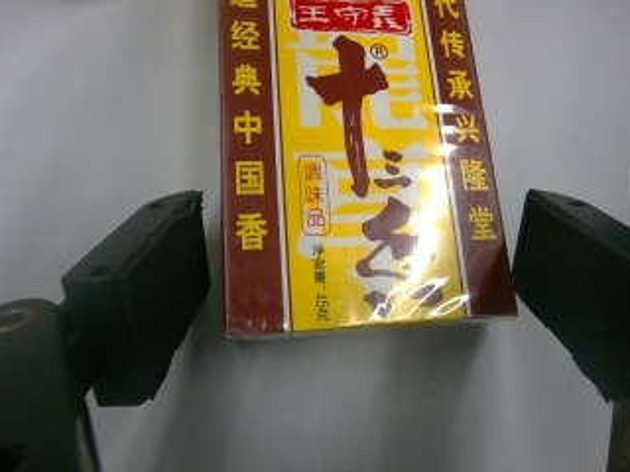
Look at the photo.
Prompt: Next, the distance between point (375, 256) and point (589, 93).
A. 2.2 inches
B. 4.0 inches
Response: B

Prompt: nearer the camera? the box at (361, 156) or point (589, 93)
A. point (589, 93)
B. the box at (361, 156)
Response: B

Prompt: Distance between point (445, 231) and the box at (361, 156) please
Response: 0.9 inches.

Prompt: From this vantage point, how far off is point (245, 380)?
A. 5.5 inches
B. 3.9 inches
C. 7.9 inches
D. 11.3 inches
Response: B

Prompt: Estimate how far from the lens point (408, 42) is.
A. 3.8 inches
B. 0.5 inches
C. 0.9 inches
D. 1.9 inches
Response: A

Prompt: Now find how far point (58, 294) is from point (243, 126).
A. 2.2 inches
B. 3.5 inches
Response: A

